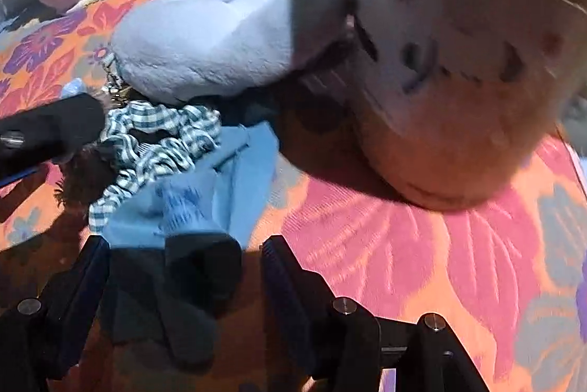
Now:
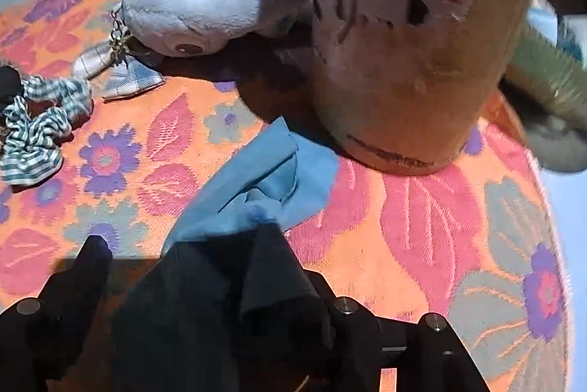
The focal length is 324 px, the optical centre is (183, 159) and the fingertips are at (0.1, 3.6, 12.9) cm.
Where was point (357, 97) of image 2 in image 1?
[425, 150]
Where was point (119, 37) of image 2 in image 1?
[117, 90]
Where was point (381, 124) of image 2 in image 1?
[450, 174]
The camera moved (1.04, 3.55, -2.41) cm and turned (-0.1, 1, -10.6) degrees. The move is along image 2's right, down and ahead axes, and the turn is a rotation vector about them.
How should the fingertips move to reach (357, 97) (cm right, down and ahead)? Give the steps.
Same point in image 1: (425, 150)
Lens distortion: too large to triangulate
Depth by eye ~ 11.1 cm
Right of the camera ~ 6.8 cm
Down from the camera ~ -2.4 cm
Offset = (right, down, depth) - fingertips = (6.8, -2.4, 11.1) - (0.1, 3.6, 12.9) = (6.7, -6.0, -1.8) cm
Between the fingers? no
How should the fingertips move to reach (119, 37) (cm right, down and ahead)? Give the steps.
Same point in image 1: (117, 90)
Lens distortion: too large to triangulate
Depth by eye ~ 19.8 cm
Right of the camera ~ -4.2 cm
Down from the camera ~ -8.0 cm
Offset = (right, down, depth) - fingertips = (-4.2, -8.0, 19.8) - (0.1, 3.6, 12.9) = (-4.3, -11.6, 6.9) cm
Between the fingers? no
